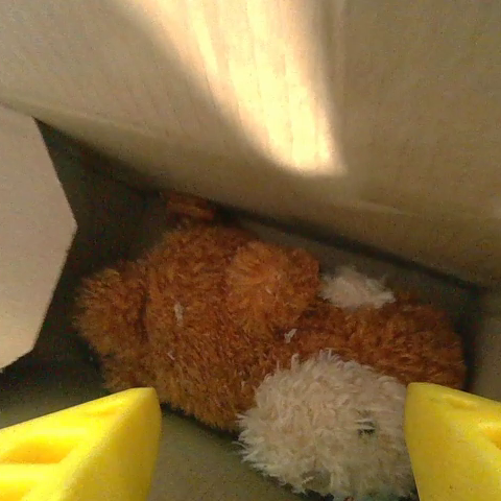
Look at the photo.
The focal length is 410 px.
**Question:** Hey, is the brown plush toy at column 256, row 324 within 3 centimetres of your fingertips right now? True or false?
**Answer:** False

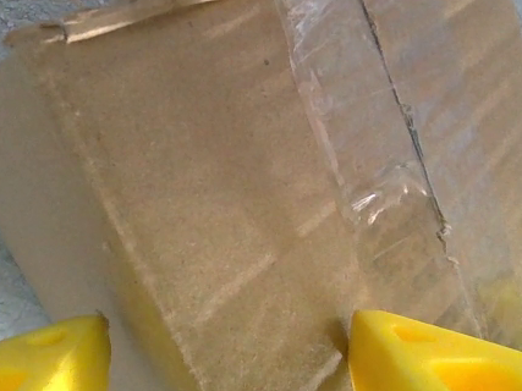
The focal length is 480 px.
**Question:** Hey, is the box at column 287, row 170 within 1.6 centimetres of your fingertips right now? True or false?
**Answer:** False

